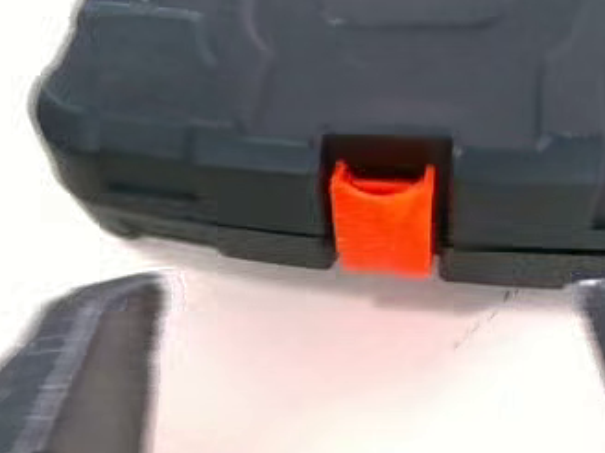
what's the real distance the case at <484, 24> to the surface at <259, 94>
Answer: 64 mm.
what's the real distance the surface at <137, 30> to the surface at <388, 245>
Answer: 101 mm.
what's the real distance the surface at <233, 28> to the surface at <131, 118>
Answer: 40 mm.
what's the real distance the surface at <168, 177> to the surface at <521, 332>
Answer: 108 mm.
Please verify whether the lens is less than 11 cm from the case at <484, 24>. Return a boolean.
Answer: False
